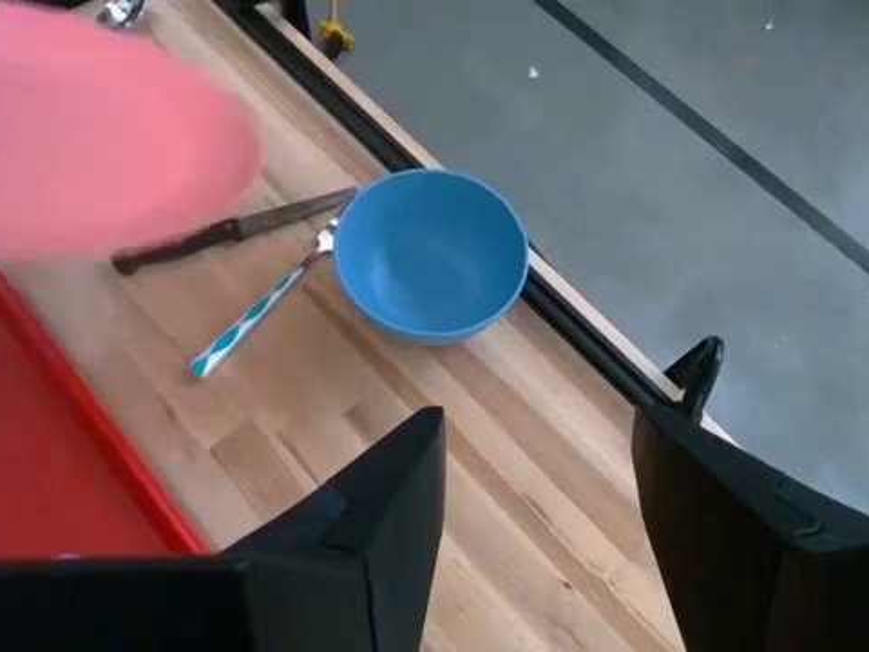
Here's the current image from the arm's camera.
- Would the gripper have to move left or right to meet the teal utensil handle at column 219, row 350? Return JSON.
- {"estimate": "left"}
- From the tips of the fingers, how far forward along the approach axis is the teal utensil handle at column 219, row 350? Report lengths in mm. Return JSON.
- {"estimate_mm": 328}
